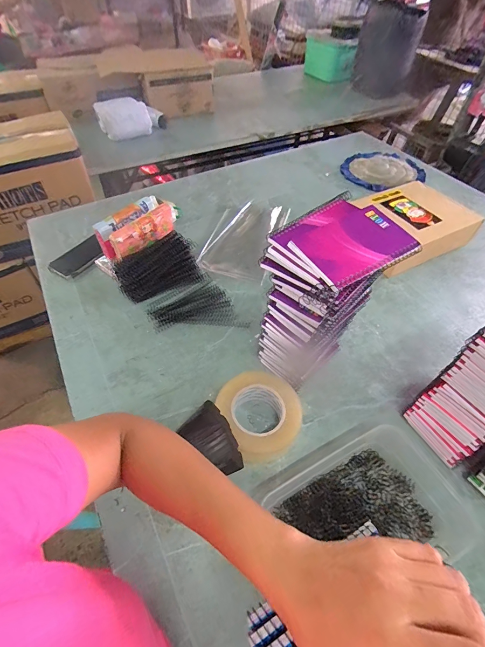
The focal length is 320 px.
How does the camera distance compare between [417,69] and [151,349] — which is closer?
[151,349]

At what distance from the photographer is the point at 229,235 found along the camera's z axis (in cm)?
84.9

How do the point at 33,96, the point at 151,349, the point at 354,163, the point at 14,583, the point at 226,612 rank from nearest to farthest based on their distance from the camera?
1. the point at 14,583
2. the point at 226,612
3. the point at 151,349
4. the point at 354,163
5. the point at 33,96

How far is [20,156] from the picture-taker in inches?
47.80

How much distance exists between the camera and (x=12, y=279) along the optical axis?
1419 mm

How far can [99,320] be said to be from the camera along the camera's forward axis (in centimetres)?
66.0

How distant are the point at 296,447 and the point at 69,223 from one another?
837 millimetres

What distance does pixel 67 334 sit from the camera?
0.64m

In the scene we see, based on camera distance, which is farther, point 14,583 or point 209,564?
point 209,564

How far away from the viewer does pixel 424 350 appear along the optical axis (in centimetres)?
62.5

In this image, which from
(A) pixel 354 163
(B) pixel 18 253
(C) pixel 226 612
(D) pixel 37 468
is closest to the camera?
(D) pixel 37 468

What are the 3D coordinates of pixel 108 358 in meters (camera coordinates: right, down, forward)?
(-0.258, 0.067, 0.600)

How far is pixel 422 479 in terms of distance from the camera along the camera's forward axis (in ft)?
1.52

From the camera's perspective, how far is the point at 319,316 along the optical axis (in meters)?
0.43

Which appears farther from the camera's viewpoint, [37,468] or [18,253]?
[18,253]

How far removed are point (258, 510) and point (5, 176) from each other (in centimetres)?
149.0

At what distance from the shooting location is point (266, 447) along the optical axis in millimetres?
459

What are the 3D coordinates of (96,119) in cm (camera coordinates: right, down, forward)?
(-78.6, -109.0, 168.6)

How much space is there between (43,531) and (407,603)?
234mm

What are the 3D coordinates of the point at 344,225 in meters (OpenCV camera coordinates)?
(0.124, -0.119, 0.393)

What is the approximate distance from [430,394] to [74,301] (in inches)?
28.07

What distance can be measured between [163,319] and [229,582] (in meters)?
0.44

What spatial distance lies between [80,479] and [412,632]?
228 millimetres
